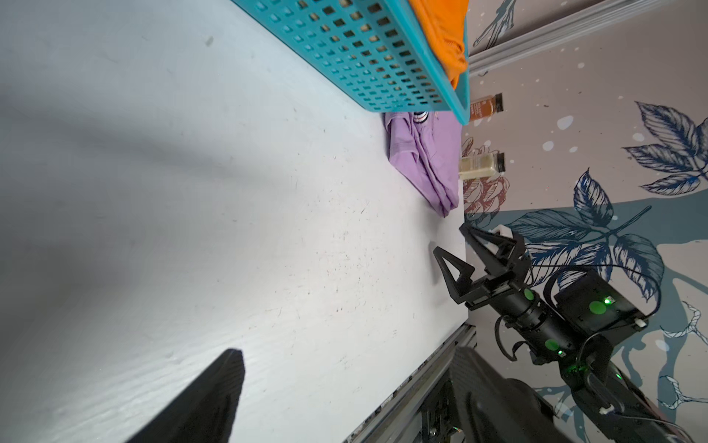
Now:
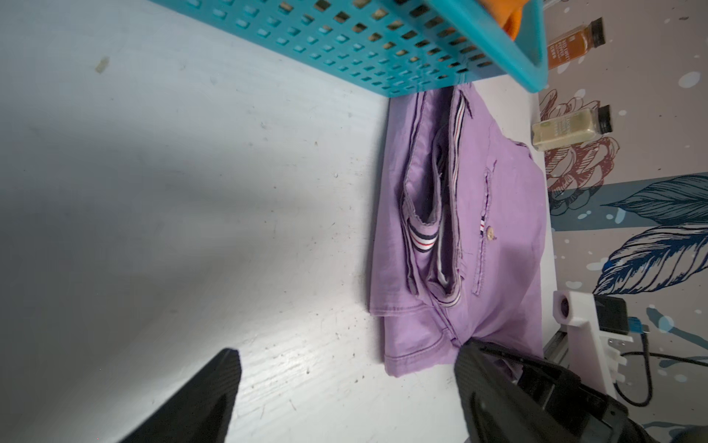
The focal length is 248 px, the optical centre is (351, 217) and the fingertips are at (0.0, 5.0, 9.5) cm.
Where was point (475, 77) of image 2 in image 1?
[430, 109]
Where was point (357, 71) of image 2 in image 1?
[357, 87]
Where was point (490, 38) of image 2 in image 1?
[443, 84]
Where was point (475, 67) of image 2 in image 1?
[431, 101]
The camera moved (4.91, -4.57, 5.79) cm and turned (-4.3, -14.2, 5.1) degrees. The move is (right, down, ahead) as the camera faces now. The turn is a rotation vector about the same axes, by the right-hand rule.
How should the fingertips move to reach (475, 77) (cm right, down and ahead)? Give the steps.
In image 1: (430, 109)
Lens distortion: small
Without the rotation = (430, 109) rotated by (4.3, 14.2, -5.1) degrees = (497, 61)
Parallax in x = 497 - 475 = 22 px
Pixels from centre = 497 - 351 = 146 px
Depth = (focal length · move right - pixels from centre · move ahead) / parallax = (248 · 4.91 - 146 · 5.79) / 22 = (1217.68 - 845.34) / 22 = 372.34 / 22 = 16.9 cm
Right of the camera ≈ 8.4 cm
Down from the camera ≈ -8.9 cm
From the fingertips = (right, down, depth) - fingertips = (8.4, -8.9, 16.9) - (0.0, 5.0, 9.5) = (8.4, -13.9, 7.4) cm
Is that point where the fingertips would close? no
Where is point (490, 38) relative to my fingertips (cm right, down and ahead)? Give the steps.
In image 1: (443, 84)
Lens distortion: small, but non-square pixels can throw off triangulation
Estimated depth ≈ 10.4 cm
Right of the camera ≈ 5.9 cm
Down from the camera ≈ -7.0 cm
From the fingertips = (right, down, depth) - fingertips = (5.9, -7.0, 10.4) - (0.0, 5.0, 9.5) = (5.9, -12.0, 0.9) cm
Is that point where the fingertips would close? no
